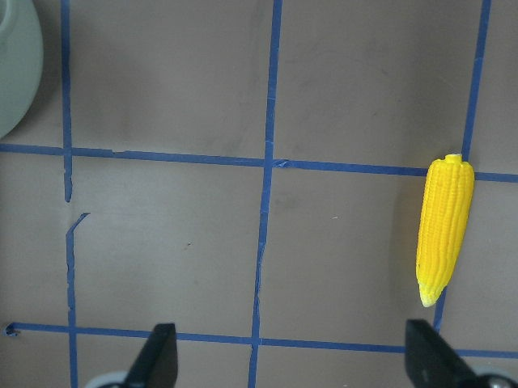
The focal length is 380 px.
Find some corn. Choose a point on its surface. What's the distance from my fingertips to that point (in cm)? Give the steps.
Where the fingertips would meet: pixel (288, 330), depth ≈ 16.0 cm
Corn: pixel (450, 177), depth ≈ 41.4 cm
Ahead = object depth - fingertip depth = 41.4 - 16.0 = 25.4 cm
Right of the fingertips ≈ 19.8 cm
Down from the fingertips ≈ -7.8 cm
Distance = √(ahead² + right² + down²) = √(25.4² + 19.8² + (-7.8)²) = 33.1 cm
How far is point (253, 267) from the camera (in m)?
0.482
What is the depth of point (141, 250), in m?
0.479
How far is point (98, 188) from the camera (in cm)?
46.4
